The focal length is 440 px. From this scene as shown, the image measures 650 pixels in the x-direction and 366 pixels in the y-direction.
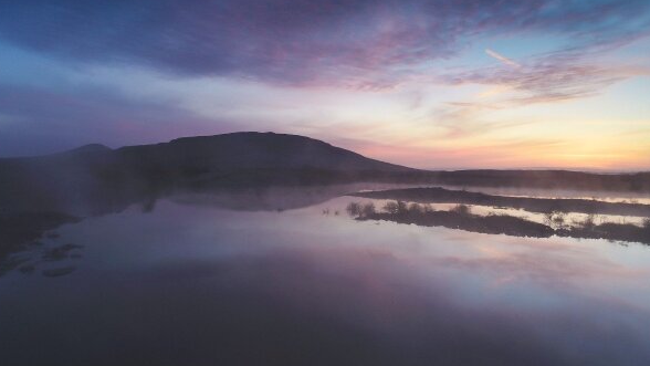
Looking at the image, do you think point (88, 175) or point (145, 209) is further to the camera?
point (88, 175)

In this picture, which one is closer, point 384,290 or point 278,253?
point 384,290

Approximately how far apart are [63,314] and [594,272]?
15.0 meters

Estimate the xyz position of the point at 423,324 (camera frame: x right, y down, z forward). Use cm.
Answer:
(215, 308, 965)

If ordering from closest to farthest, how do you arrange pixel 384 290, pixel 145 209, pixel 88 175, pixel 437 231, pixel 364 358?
pixel 364 358 < pixel 384 290 < pixel 437 231 < pixel 145 209 < pixel 88 175

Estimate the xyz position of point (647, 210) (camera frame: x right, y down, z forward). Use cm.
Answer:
(2105, 181, 2920)

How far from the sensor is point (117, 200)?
36464mm

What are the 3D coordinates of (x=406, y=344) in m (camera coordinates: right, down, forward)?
(1.58, 3.14, 8.60)

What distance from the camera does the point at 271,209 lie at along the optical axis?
31333 millimetres

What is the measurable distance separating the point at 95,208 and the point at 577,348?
96.2 ft

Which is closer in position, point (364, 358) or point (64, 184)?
point (364, 358)

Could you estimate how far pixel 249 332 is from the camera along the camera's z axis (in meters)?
9.06

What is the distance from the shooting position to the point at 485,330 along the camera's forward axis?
9.37 m

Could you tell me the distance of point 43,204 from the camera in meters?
29.0

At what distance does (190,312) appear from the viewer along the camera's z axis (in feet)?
33.3

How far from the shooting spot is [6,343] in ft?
27.0

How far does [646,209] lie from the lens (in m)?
29.7

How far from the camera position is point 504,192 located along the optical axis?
46.1 meters

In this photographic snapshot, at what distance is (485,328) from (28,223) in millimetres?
20818

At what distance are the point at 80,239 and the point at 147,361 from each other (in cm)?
1292

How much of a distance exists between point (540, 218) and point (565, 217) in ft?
5.49

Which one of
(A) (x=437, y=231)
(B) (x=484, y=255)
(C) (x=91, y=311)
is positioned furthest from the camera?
(A) (x=437, y=231)

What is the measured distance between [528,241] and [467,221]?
502cm
